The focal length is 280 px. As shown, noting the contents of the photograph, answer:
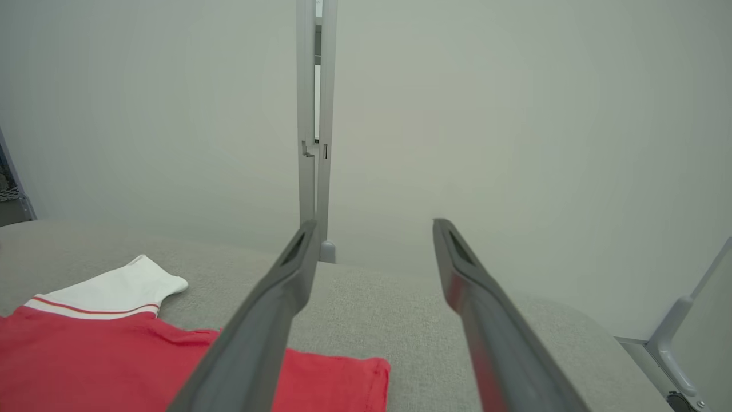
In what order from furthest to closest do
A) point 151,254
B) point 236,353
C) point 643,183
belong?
point 643,183 → point 151,254 → point 236,353

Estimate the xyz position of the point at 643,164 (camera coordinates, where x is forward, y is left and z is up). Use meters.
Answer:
(0.581, -0.592, 0.086)

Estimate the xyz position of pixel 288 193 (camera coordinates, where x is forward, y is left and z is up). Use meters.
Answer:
(0.729, 0.197, 0.030)

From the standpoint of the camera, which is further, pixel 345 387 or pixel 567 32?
pixel 567 32

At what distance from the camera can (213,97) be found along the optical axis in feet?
2.179

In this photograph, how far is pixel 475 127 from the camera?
1.975 feet

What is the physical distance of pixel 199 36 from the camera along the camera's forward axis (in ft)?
2.026

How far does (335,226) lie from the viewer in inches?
29.30

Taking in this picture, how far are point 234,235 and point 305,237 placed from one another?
0.795m

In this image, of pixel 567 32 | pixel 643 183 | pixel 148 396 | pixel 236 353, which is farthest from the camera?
pixel 643 183

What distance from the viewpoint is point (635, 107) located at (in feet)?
1.786

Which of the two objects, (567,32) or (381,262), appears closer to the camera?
(567,32)

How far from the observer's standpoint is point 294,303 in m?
0.084

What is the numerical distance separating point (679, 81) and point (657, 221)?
304 millimetres

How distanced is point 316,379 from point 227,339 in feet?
0.816

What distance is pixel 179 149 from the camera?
72.9 cm

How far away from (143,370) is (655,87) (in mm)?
904

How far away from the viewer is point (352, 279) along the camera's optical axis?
0.431 metres

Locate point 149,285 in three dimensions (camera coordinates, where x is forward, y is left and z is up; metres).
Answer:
(0.358, 0.278, -0.104)

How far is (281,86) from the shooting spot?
2.070 ft

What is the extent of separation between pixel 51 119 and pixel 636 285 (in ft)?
5.362

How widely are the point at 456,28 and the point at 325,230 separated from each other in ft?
1.756

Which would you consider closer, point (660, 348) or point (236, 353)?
point (236, 353)
